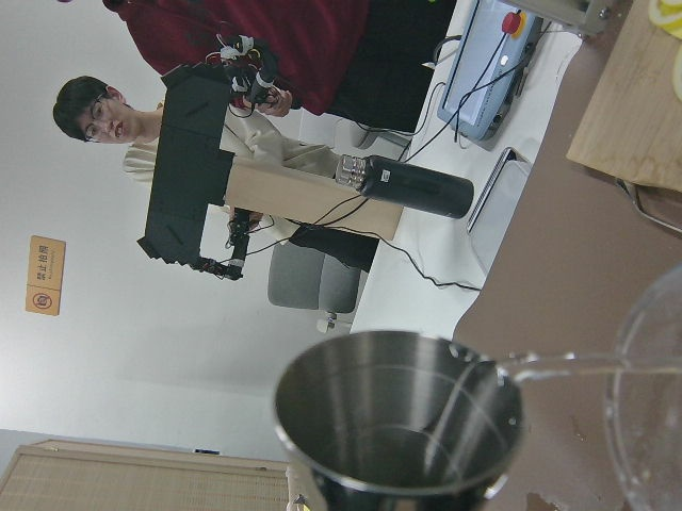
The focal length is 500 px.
Prompt: Tell me how much more distant the surface at (339, 228) is than the surface at (607, 260). [inches]
Response: 28.8 in

Prompt: Of the surface at (77, 353) and the wine at (565, 366), which lies nearer to the camera?
Response: The wine at (565, 366)

Prompt: Tell me which of the surface at (295, 291) and the surface at (438, 143) sits nearer to the lens.
Response: The surface at (438, 143)

Prompt: Does the camera see the surface at (559, 350) from a shorter distance than the surface at (192, 233)? Write 1 for yes and 0 for no.
Response: 1

Prompt: How far is it from the wine at (565, 366) over to the surface at (295, 291) (inches)?
Response: 76.5 in

